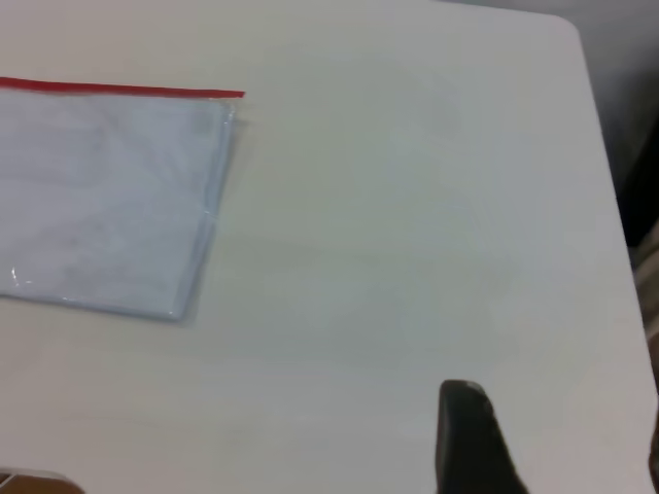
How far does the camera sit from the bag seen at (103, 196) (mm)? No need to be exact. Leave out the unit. 566
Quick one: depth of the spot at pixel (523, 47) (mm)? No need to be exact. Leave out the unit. 712
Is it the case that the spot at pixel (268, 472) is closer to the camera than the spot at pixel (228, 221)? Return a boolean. True
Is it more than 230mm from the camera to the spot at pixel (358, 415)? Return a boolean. True
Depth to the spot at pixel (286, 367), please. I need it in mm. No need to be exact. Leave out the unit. 495
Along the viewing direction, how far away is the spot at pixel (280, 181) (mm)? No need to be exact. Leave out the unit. 590
